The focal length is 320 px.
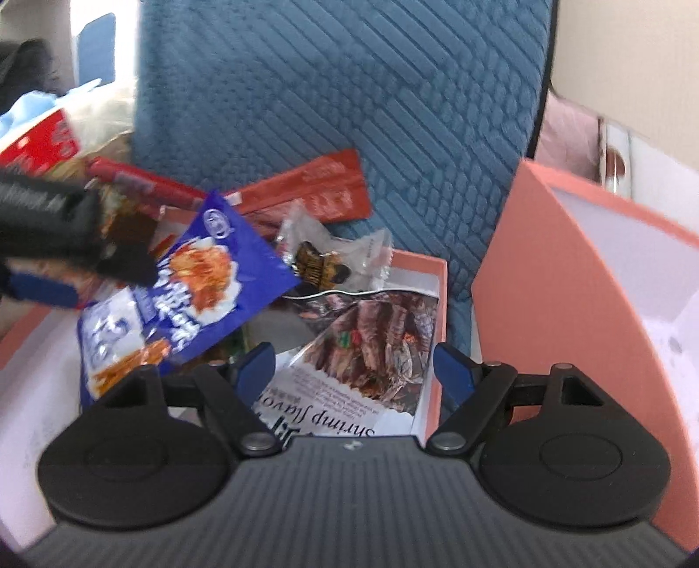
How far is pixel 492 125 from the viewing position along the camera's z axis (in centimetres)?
19.7

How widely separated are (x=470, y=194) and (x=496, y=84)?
8.5 centimetres

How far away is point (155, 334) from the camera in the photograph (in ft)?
0.584

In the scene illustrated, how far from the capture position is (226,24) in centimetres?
19.6

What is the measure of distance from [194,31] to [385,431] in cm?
34.2

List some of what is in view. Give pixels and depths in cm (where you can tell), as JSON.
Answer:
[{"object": "small clear-wrapped snack", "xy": [332, 258]}, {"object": "silver shrimp-flavor packet", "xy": [367, 350], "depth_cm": 19.7}, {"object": "pink box lid", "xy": [568, 284], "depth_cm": 12.1}]

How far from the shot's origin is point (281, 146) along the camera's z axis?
0.846 ft

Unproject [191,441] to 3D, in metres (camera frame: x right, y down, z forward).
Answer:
(-0.032, 0.033, 0.052)

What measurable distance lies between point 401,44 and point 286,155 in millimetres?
133

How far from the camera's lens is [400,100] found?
8.35 inches

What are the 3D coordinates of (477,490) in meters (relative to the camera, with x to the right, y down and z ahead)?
(0.021, 0.037, 0.042)

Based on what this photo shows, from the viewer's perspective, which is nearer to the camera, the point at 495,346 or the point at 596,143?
the point at 495,346

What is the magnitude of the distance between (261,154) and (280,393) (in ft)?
0.664

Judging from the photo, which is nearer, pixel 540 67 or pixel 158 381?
pixel 158 381

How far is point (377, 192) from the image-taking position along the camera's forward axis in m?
0.261

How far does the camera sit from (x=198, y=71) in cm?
22.3

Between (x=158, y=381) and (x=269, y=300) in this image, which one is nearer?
(x=158, y=381)

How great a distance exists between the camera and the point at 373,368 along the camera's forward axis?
0.193 m
